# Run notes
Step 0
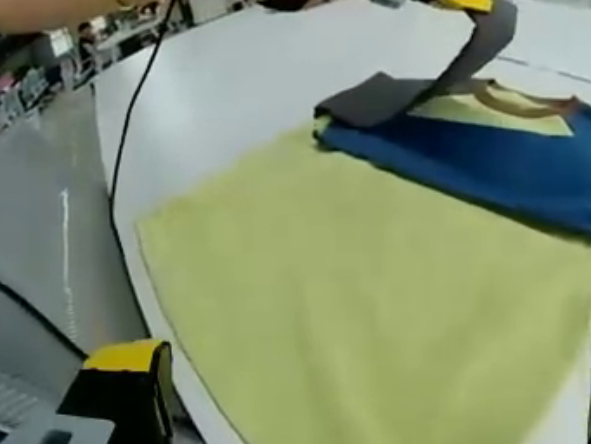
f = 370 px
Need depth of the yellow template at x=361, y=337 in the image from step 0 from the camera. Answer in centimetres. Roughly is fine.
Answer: 20 cm.
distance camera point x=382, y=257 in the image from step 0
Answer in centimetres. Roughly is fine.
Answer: 24 cm.
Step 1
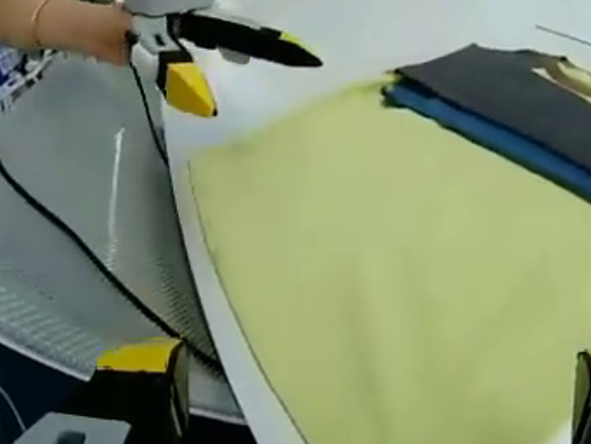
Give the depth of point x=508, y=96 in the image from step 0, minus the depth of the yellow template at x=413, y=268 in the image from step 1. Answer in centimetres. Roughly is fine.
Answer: 15 cm.
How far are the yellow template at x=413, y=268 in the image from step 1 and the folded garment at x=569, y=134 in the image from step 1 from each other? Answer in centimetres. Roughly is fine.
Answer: 19 cm.
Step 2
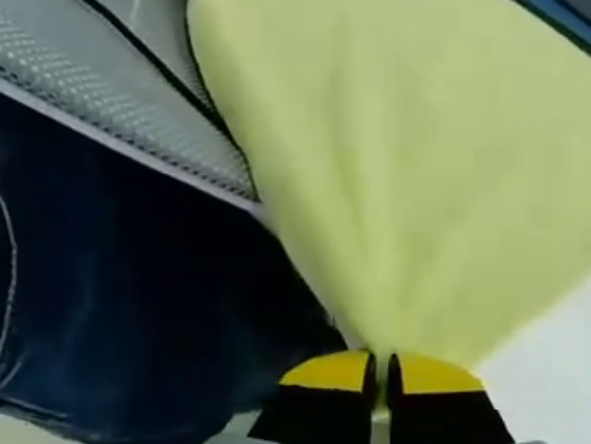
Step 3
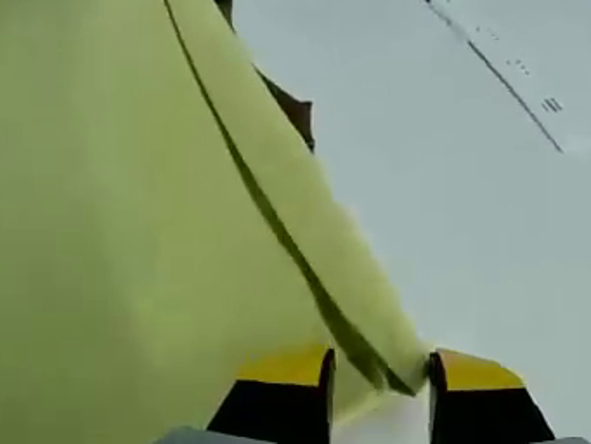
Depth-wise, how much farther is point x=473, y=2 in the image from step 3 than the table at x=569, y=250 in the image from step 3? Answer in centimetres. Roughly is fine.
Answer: 11 cm.
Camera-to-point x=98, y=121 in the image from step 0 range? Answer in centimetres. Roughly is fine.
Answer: 76 cm.
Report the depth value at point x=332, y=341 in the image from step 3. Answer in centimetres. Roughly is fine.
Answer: 12 cm.
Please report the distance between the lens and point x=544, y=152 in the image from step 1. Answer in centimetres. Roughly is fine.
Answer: 23 cm.
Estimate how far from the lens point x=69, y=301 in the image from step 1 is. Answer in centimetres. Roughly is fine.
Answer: 15 cm.
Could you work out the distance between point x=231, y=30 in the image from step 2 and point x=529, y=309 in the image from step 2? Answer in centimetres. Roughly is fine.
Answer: 21 cm.
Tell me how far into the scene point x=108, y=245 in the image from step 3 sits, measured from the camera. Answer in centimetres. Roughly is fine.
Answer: 12 cm.
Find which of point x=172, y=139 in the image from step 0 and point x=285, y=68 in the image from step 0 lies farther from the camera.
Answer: Point x=285, y=68 in the image from step 0.
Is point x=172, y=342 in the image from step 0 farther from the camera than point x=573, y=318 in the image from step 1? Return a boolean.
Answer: True
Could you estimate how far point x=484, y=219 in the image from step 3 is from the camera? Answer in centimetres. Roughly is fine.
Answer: 17 cm.
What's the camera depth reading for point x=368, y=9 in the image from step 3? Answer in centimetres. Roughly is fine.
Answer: 24 cm.
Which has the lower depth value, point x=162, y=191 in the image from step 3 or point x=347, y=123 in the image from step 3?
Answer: Point x=162, y=191 in the image from step 3.
